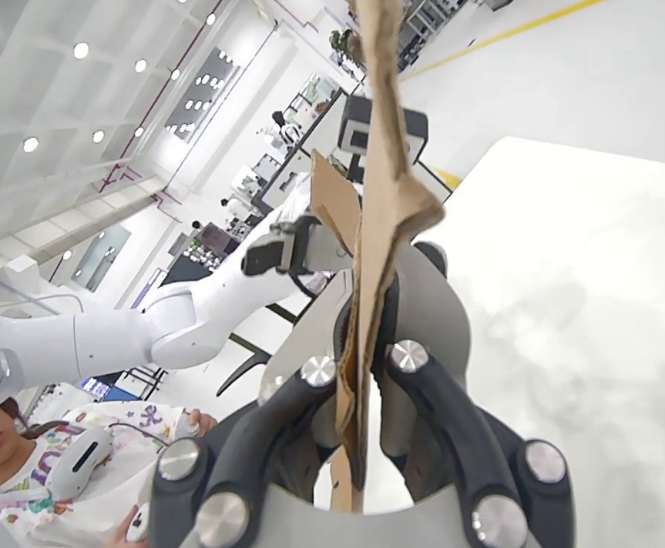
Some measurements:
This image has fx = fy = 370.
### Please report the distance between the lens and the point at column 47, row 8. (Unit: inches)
Roughly 143.5 inches from the viewpoint.

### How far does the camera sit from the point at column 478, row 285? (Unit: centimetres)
Depth: 46.0 centimetres.

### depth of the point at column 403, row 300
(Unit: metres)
0.096 metres or so.

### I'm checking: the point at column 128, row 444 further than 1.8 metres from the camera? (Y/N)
N.

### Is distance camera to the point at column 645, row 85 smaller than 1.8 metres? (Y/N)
Y.

